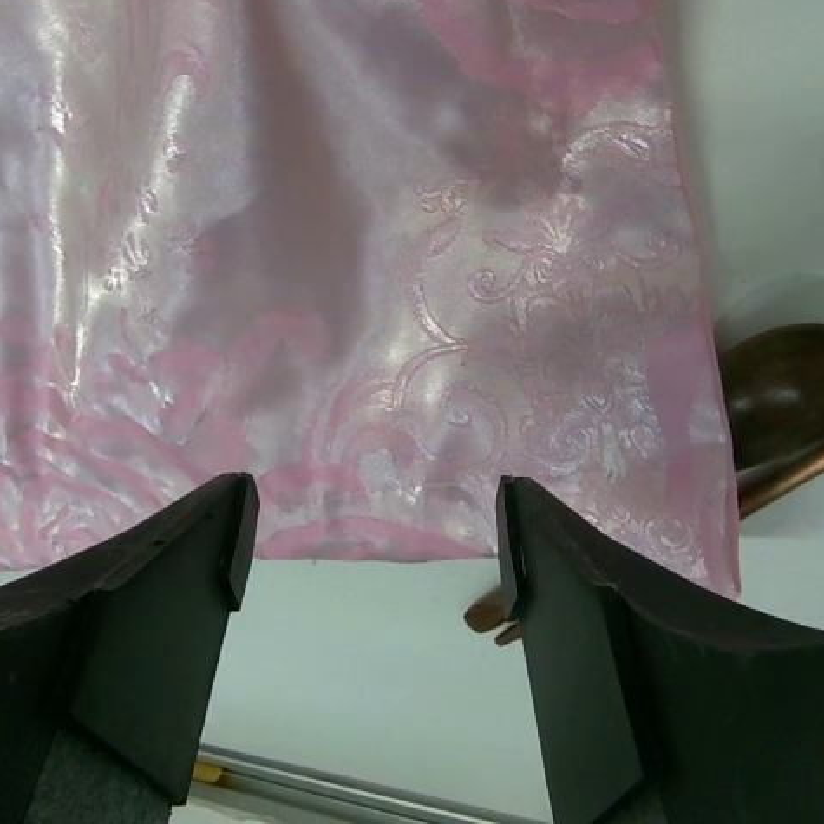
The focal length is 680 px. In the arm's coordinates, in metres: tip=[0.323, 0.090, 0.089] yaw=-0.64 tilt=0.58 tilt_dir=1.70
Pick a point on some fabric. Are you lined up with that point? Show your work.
Fabric: at (353, 247)
Where the gripper would land: (474, 376)
Error right in the picture: about -0.033 m
Error up in the picture: about 0.038 m
Picture right, in the arm's axes = (cos(yaw), sin(yaw)) = (cos(-0.64), sin(-0.64)) = (0.802, -0.597)
Picture up, in the arm's axes = (-sin(yaw), cos(yaw)) = (0.597, 0.802)
Move = error right * picture right + error up * picture up = -0.033 * (0.802, -0.597) + 0.038 * (0.597, 0.802) = (-0.004, 0.050) m
New position = tip + move = (0.323, 0.090) + (-0.004, 0.050) = (0.319, 0.140) m
Distance to move = sqrt((-0.004)^2 + 0.050^2) = 0.050 m
Lined up (within 0.02 m)? 0.050 >= 0.02, so no
